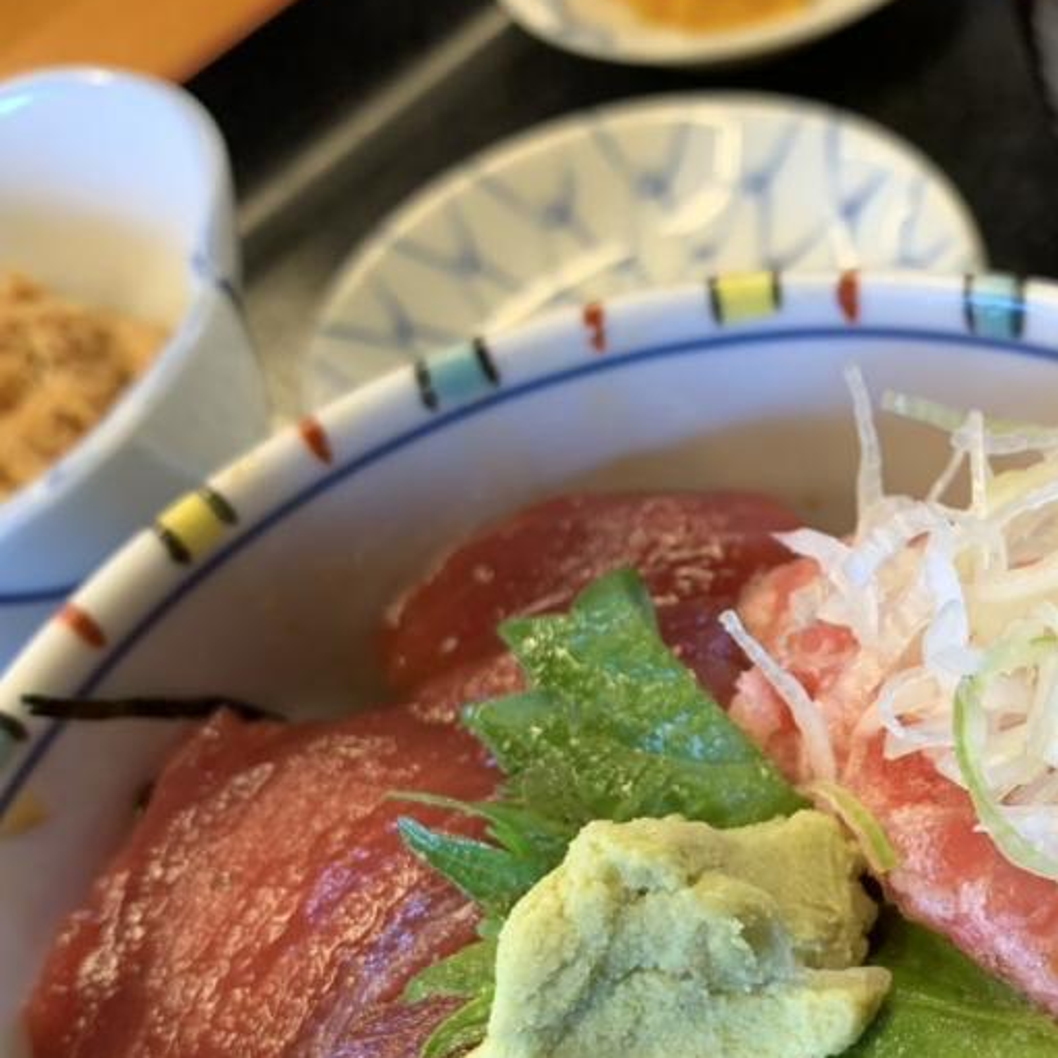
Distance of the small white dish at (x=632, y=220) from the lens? Relative to the camera, the small white dish at (x=632, y=220) sits at a depth of 15.3 in.
